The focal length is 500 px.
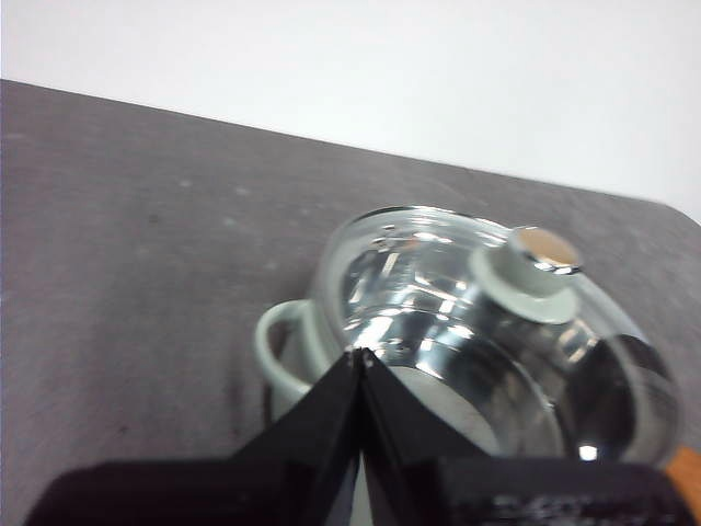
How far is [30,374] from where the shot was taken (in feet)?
1.106

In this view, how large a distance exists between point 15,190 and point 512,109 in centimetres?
71.7

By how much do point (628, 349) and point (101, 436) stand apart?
358 millimetres

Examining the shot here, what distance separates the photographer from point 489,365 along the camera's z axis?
40.9 cm

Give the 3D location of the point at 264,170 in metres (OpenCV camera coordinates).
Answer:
(-0.125, -0.124, 0.661)

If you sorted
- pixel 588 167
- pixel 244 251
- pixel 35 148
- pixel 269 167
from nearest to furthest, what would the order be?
1. pixel 244 251
2. pixel 35 148
3. pixel 269 167
4. pixel 588 167

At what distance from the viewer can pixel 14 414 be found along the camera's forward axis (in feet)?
1.024

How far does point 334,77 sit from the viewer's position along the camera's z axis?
0.752m

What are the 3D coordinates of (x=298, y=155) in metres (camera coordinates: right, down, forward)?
(-0.087, -0.158, 0.722)

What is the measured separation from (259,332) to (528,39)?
705 millimetres

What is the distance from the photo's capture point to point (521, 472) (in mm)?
55

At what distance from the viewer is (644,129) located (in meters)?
0.921

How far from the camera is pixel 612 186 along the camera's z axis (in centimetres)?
99.8

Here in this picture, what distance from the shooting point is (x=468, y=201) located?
0.759 meters

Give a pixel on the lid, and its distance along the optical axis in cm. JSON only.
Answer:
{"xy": [482, 328], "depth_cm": 40.0}

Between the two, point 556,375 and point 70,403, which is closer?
point 70,403

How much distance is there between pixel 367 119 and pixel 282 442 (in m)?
0.769

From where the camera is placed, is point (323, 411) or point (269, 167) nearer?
point (323, 411)
